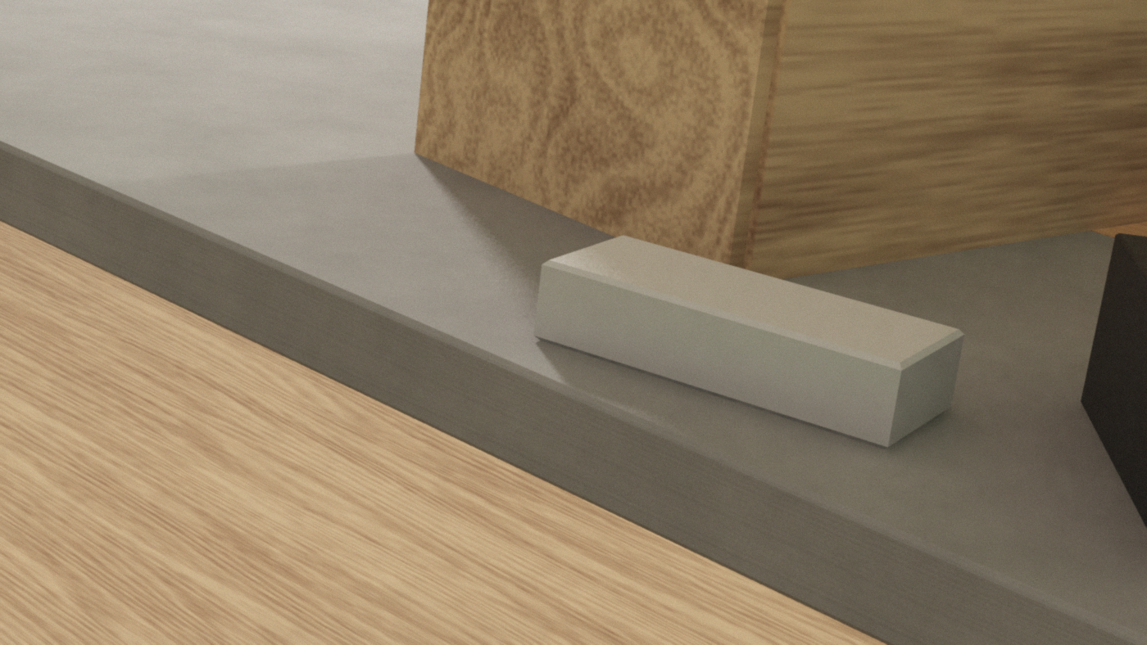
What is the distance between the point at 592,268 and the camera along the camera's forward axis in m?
0.567

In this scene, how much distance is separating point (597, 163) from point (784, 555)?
0.229 m

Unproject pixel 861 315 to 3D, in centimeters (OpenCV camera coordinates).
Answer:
(8.0, -0.2, 55.5)

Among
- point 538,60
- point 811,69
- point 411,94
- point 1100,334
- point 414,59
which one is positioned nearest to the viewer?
point 1100,334

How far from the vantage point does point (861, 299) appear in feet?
2.152

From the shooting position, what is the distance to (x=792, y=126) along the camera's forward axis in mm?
646

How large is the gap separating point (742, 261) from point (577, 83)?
0.305 ft

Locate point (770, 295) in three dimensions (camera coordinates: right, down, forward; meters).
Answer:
(0.055, -0.008, 0.563)

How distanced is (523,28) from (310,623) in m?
1.488

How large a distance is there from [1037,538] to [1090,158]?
31.7 cm

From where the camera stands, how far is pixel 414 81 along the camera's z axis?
900mm

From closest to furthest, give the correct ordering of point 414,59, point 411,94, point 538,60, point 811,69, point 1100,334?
point 1100,334 → point 811,69 → point 538,60 → point 411,94 → point 414,59

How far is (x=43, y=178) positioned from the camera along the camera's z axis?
700 mm

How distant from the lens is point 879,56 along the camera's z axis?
66.4cm

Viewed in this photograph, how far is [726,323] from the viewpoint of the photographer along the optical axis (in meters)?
0.543

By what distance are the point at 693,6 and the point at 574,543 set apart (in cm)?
177.6

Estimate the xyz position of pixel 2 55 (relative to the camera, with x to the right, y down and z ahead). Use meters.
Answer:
(-0.243, -0.114, 0.852)

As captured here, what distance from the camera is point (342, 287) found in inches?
23.76

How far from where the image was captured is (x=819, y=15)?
63.8 centimetres

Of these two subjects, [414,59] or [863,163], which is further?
[414,59]

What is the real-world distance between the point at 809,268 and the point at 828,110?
55 mm

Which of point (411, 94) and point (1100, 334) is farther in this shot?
point (411, 94)
